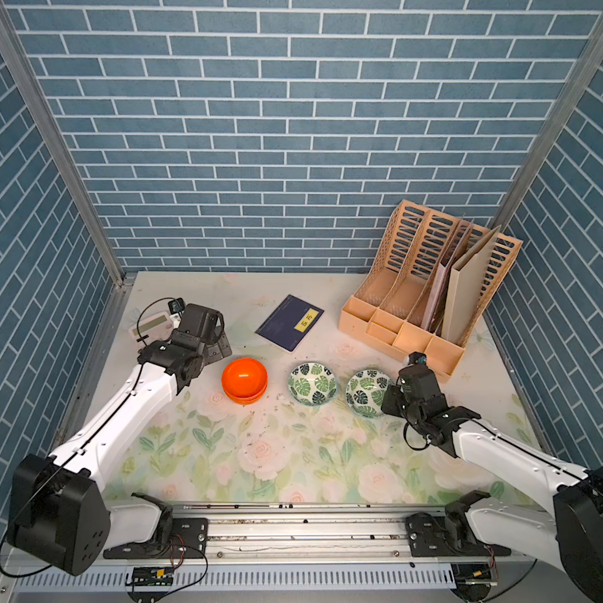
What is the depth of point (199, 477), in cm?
83.2
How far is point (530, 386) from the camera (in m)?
0.990
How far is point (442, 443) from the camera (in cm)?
63.8
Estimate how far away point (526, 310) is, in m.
1.002
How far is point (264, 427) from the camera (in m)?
0.908
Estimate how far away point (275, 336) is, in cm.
106.6
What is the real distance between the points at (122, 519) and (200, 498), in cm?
29.7
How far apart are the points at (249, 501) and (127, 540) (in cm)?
29.2
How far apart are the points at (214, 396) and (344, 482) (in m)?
0.376
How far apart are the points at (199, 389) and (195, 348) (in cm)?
37.5
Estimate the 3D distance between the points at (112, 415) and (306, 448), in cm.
52.2
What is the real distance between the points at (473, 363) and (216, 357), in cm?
73.6
